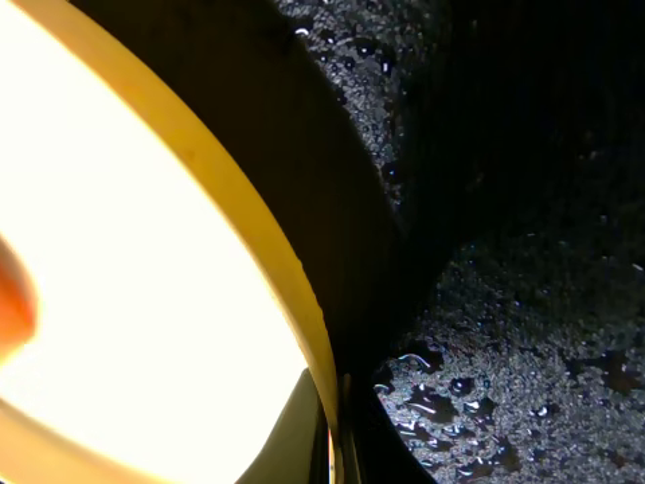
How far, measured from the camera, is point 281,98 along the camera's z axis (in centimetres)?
6.7

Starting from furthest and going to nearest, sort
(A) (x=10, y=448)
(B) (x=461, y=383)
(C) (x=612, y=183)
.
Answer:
(A) (x=10, y=448), (B) (x=461, y=383), (C) (x=612, y=183)

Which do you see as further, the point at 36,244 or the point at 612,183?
the point at 36,244

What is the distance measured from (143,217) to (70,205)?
0.02 meters

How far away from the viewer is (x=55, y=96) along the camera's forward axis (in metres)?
0.08

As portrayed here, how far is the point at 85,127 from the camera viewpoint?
79 millimetres

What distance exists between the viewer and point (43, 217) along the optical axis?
97 millimetres

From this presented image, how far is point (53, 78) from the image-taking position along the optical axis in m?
0.07

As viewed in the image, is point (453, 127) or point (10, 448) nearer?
point (453, 127)

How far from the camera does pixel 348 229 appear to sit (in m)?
0.08

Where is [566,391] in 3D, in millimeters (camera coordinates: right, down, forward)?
(44, 27, 79)

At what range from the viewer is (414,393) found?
0.304ft

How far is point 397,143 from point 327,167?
1.2 centimetres

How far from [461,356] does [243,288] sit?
0.145 ft

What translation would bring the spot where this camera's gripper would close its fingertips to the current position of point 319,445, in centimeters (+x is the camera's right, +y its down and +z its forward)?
(0.0, -0.4, -3.0)

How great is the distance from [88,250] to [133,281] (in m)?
0.01

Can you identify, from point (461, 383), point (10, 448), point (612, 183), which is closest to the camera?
point (612, 183)

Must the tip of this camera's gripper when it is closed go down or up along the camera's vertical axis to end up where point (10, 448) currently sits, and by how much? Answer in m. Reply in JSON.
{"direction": "down", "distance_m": 0.044}

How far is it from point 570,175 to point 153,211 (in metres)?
0.07

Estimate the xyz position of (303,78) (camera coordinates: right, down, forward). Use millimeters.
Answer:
(-3, -24, 64)

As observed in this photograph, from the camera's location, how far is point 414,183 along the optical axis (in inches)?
2.65

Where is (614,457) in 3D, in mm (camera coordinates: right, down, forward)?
(56, 41, 83)

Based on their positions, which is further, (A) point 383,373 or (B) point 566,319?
(A) point 383,373

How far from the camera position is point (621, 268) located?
0.06 metres

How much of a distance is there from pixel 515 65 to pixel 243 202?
0.145 ft

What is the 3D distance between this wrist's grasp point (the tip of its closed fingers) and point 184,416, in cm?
5.0

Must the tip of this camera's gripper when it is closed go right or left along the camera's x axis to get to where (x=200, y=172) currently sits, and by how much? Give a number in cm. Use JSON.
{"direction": "left", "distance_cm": 1.9}
